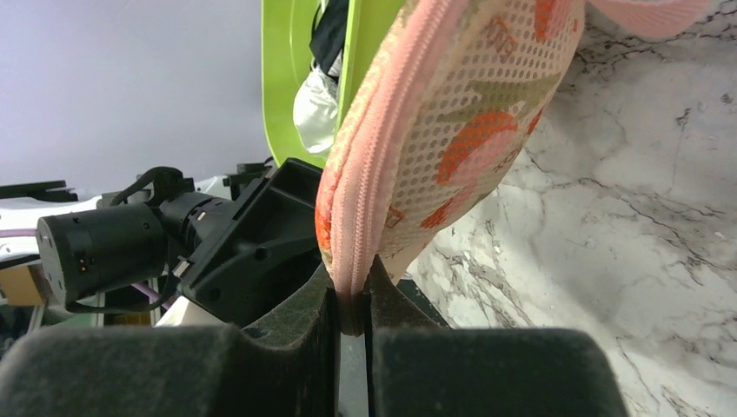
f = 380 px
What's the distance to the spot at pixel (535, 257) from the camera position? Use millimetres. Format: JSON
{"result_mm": 271}
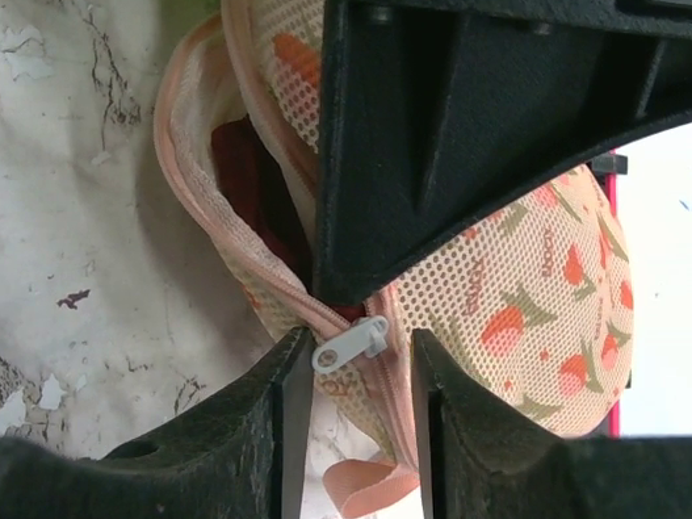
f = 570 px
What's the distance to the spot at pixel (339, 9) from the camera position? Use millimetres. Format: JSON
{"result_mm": 100}
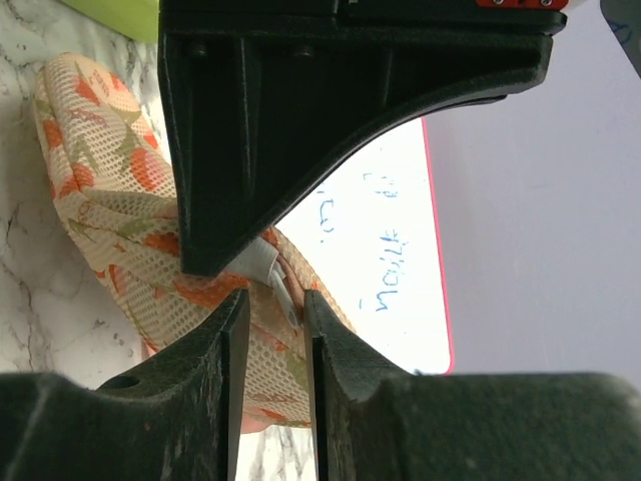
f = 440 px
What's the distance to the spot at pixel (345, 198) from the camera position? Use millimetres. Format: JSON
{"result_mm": 542}
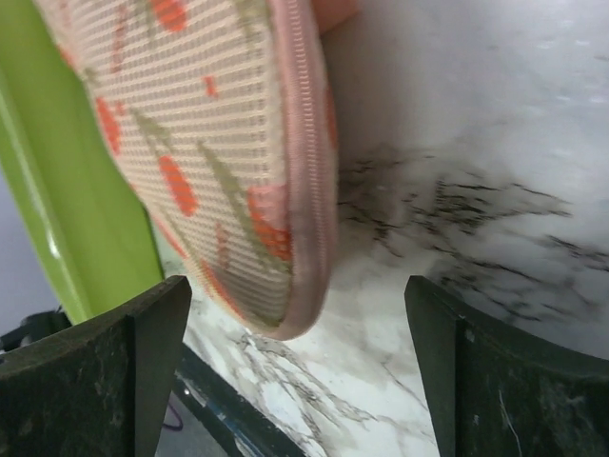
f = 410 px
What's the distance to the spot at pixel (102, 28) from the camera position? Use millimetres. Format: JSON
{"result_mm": 142}
